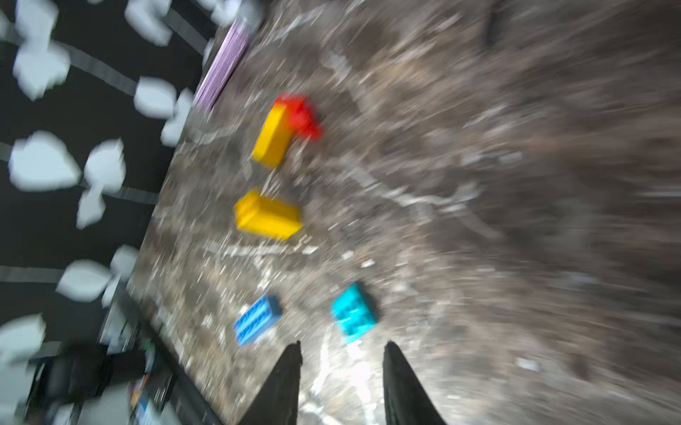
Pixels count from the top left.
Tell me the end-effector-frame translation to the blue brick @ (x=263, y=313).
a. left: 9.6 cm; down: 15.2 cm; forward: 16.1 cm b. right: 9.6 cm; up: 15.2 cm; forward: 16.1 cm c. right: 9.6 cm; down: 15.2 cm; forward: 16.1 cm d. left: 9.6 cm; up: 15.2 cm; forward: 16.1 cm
a
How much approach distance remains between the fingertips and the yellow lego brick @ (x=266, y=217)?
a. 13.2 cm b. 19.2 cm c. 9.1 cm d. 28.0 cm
b
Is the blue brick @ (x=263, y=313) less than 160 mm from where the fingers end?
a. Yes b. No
b
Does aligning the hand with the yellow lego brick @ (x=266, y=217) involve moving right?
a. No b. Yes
a
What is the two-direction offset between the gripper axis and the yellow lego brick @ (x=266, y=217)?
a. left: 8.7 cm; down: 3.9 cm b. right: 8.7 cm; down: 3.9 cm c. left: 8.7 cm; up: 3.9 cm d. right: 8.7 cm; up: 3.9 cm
a
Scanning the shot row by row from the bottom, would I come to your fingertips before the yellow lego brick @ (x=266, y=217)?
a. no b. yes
b
